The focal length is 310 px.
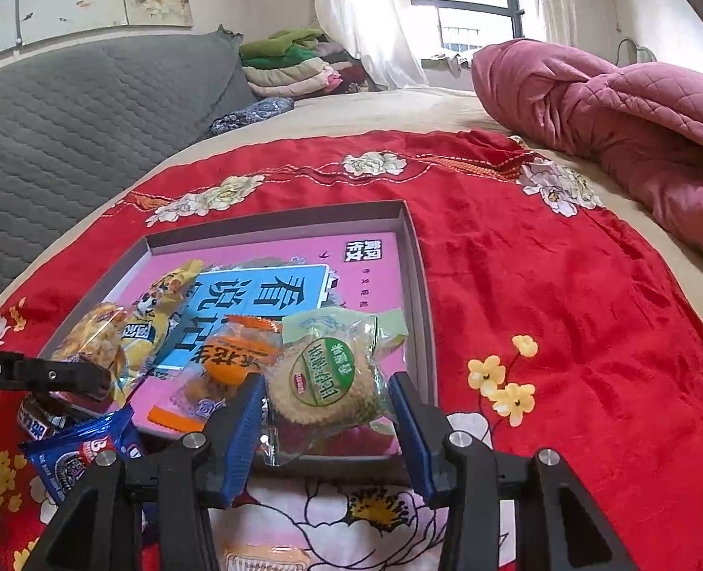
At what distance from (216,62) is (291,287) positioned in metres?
1.60

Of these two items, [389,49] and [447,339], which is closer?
[447,339]

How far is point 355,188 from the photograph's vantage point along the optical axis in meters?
0.36

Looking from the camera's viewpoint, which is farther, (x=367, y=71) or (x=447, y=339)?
(x=367, y=71)

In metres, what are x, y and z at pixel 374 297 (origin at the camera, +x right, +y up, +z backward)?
(0.016, -0.008, -0.216)

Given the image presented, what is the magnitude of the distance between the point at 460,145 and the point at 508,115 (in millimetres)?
302

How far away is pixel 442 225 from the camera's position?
0.916ft

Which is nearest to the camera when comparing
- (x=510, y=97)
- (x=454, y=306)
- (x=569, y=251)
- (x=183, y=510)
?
(x=183, y=510)

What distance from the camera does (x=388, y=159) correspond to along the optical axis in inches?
17.29

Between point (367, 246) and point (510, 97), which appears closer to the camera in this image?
point (367, 246)

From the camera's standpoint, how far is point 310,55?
58.59 inches

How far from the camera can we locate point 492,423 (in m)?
0.13

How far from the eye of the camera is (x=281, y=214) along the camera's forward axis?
0.951ft

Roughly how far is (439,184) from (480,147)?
13.0 cm

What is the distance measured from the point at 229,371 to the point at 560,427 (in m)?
0.17

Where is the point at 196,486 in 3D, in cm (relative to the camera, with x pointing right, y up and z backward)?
(-3.6, -4.8, -5.6)

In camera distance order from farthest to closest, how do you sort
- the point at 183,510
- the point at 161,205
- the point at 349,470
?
the point at 161,205
the point at 349,470
the point at 183,510

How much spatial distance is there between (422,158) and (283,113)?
1064 mm

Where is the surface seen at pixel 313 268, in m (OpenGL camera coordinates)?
(-0.031, 0.014, -0.255)

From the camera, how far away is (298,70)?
1.47 m

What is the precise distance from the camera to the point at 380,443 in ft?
0.38

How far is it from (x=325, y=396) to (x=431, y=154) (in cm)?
43.4

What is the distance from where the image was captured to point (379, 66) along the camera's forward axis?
2045 mm
